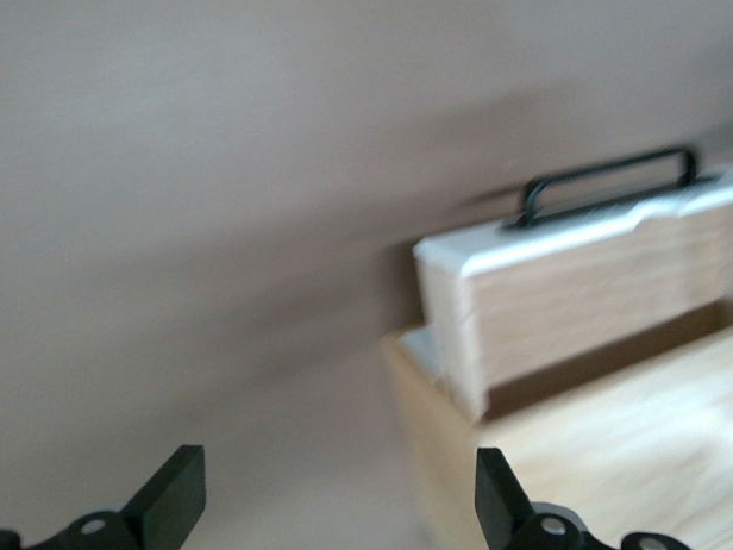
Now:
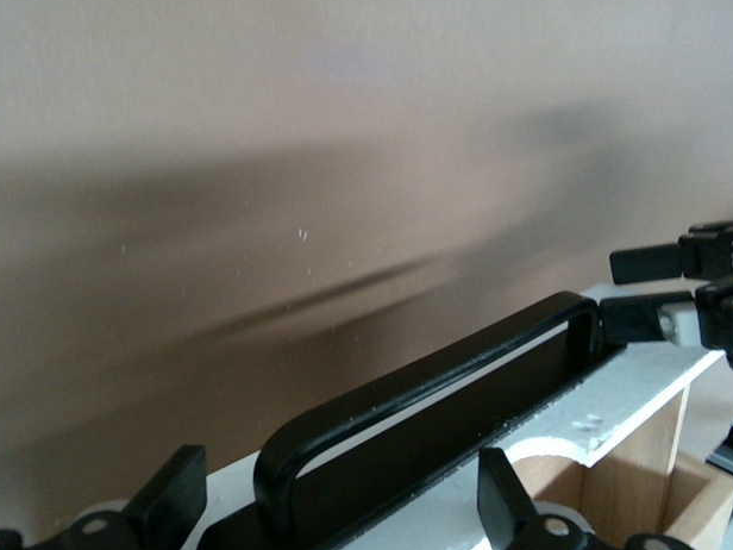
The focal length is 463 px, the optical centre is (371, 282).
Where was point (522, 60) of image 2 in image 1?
[660, 29]
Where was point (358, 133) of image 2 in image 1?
[541, 95]
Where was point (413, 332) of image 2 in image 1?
hidden
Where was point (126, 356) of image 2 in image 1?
[419, 224]
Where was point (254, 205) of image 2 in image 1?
[482, 141]
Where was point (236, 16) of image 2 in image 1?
[474, 40]
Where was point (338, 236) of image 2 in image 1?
[529, 160]
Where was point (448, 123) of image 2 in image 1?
[601, 82]
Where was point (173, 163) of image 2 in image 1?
[444, 120]
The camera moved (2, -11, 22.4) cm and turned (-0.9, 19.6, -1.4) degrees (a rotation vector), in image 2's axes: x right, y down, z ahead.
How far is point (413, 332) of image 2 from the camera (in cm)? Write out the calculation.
Match in image 1: hidden, so can't triangulate
Depth ≈ 38.2 cm
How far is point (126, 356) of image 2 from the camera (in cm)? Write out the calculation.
Match in image 1: (419, 224)
Lens distortion: small
Corrected for the turn = (419, 224) rotated by (0.9, -19.6, 1.4) degrees = (260, 214)
Disparity in y = 214 - 356 = -142 px
Pixels from centre = 214 - 282 = -68 px
Depth = (focal length * move down - pixels from centre * move ahead) / disparity = (463 * (-11) - (-68) * 22.4) / (-142) = (-5093 - (-1523.2)) / (-142) = -3569.8 / (-142) = 25.1 cm
